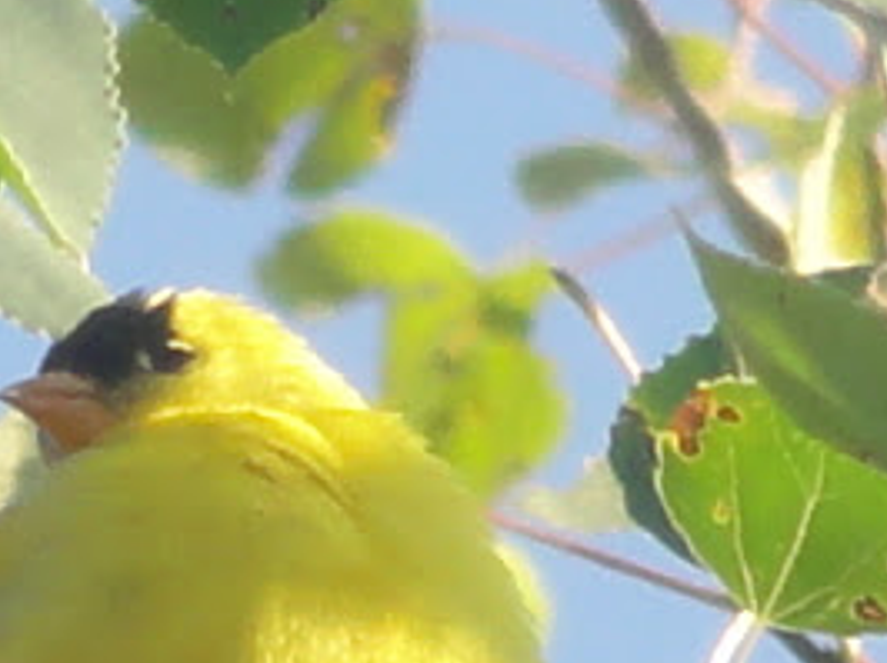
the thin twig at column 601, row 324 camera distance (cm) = 65.0
